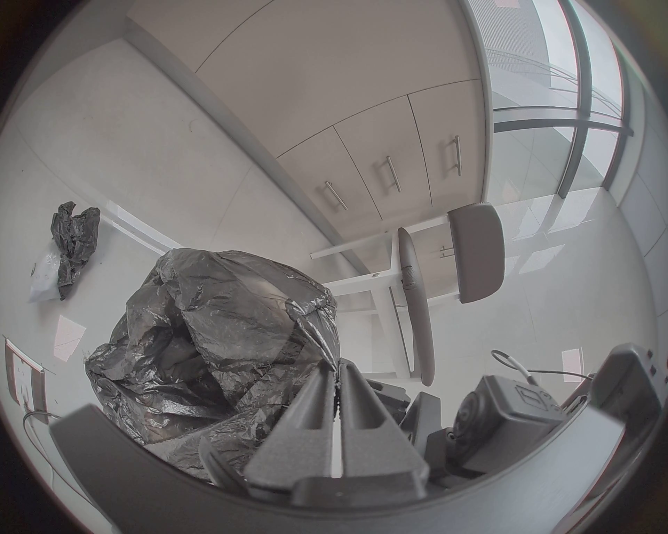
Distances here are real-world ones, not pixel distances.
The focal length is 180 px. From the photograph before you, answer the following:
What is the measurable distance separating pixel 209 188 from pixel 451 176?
79.1cm

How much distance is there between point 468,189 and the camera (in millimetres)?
569

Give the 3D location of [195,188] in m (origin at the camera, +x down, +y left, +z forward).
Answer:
(-0.210, 0.370, 0.383)

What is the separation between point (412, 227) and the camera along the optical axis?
608mm

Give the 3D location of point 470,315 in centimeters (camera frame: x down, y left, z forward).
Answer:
(34.5, -97.7, 106.6)

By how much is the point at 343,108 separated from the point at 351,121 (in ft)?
0.14

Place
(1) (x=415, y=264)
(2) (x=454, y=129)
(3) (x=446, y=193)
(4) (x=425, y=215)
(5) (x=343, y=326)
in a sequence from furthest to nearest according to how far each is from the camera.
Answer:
(5) (x=343, y=326) > (4) (x=425, y=215) > (3) (x=446, y=193) > (2) (x=454, y=129) > (1) (x=415, y=264)

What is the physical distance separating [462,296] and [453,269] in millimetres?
581

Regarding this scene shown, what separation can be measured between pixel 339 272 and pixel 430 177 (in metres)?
0.70

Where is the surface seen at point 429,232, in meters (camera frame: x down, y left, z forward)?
(-0.172, -0.477, 0.820)

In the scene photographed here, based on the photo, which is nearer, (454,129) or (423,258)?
(454,129)

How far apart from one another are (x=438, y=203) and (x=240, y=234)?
2.465 feet

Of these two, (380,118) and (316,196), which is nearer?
(380,118)

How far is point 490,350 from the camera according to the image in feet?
2.89

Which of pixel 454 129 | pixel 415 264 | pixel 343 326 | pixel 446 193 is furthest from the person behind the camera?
pixel 343 326

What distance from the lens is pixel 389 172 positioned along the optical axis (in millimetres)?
562

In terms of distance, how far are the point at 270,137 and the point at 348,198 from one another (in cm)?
35.8

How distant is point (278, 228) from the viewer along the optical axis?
67.0 centimetres

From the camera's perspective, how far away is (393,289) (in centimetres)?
36.2

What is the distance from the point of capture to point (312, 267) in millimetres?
825

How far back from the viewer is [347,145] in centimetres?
48.9

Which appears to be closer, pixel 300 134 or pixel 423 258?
pixel 300 134

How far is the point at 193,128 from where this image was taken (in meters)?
0.37
